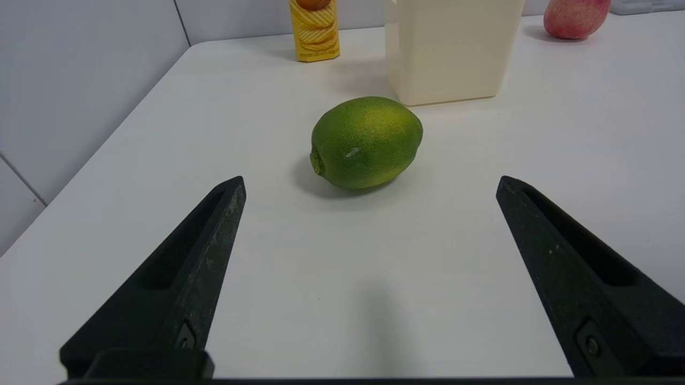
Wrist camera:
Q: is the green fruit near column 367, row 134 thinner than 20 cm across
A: yes
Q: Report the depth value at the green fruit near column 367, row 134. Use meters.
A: 0.25
